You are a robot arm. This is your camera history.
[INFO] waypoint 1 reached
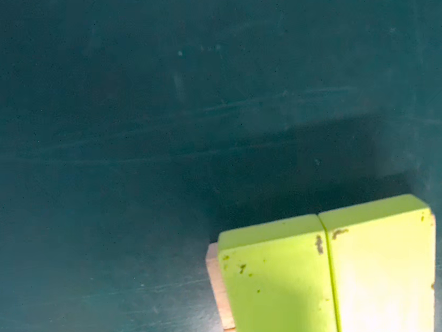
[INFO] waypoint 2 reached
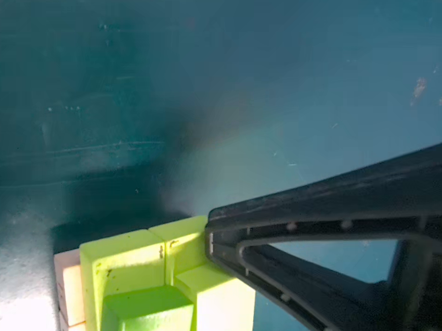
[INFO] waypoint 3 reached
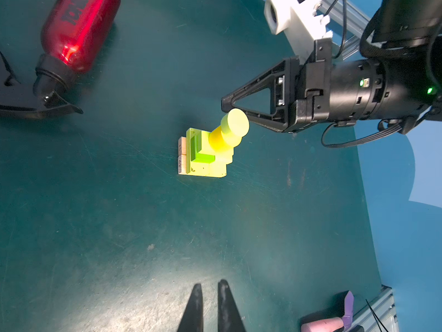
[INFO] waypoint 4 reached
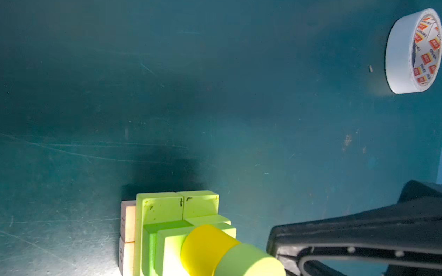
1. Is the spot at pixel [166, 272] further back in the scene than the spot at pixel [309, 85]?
no
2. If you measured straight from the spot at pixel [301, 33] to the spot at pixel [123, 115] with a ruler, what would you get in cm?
19.6
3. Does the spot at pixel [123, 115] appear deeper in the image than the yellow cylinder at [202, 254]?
yes
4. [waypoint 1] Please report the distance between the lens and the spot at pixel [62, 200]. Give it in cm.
12.9
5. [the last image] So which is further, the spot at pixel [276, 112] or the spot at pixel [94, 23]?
spot at pixel [276, 112]
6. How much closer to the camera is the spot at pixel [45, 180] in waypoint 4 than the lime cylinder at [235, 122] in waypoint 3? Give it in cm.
8.1
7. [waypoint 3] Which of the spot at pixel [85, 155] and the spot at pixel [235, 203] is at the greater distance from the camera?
spot at pixel [235, 203]
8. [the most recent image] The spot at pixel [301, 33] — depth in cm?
26.3
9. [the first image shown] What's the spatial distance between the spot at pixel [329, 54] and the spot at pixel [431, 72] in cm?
3.4
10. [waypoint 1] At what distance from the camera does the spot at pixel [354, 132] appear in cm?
11.8
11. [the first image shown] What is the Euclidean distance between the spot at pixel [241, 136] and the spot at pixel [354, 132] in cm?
3.7
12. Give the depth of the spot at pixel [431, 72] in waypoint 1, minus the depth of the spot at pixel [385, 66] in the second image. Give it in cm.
-14.2
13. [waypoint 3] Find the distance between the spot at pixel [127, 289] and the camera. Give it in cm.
20.8
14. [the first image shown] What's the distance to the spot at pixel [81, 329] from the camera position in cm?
13.8
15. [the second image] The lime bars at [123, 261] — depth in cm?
10.6
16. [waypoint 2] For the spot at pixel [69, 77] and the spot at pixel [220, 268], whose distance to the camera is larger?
spot at pixel [220, 268]
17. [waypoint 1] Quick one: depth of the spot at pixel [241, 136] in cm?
12.1
